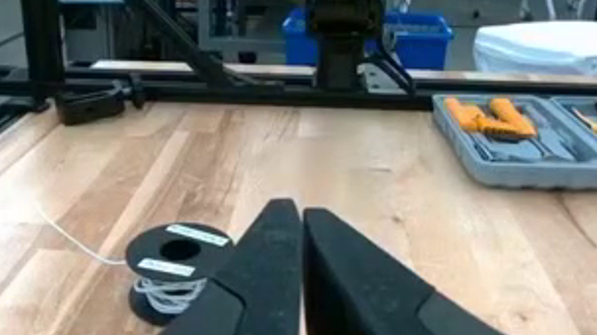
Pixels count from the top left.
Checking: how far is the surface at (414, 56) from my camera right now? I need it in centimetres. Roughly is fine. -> 205 cm
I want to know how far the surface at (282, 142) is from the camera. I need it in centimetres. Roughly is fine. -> 65 cm
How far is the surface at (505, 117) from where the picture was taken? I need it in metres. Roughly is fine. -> 0.67 m
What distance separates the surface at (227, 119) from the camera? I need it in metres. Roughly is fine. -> 0.71 m
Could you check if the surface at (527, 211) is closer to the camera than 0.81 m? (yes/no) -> yes
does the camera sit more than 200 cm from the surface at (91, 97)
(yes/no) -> no
